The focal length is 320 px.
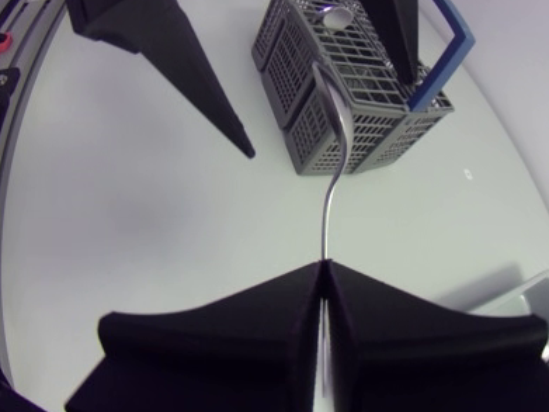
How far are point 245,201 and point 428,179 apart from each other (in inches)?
10.38

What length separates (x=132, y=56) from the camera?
0.342m

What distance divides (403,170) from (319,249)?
0.178 m

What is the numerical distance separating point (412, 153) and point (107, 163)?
38.6 cm

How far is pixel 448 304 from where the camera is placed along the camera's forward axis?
321 millimetres

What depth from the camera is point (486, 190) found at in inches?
17.53

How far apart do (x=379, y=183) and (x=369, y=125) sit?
12.0 centimetres

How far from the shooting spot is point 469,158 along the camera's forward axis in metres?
0.469

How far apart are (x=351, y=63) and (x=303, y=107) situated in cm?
7.4

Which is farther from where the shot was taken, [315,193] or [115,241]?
[315,193]

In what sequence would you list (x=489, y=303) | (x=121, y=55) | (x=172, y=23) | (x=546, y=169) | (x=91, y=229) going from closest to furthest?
(x=172, y=23)
(x=91, y=229)
(x=489, y=303)
(x=121, y=55)
(x=546, y=169)

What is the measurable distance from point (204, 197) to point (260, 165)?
0.071 meters

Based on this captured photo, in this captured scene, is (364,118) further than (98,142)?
No

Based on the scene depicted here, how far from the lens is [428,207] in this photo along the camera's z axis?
0.380 meters

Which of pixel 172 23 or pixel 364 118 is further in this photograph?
pixel 364 118

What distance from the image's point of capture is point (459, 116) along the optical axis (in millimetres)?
524

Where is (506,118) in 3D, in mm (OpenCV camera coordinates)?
(538, -202, 585)

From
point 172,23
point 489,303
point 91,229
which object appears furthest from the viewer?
point 489,303

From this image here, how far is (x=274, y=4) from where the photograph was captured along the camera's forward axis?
12.90 inches

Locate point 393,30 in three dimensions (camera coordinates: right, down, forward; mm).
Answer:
(44, -68, 104)

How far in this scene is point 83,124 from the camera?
28.4 centimetres

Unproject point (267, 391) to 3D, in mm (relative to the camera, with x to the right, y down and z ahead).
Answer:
(-2, 25, 38)

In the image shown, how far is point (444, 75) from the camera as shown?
0.221 metres
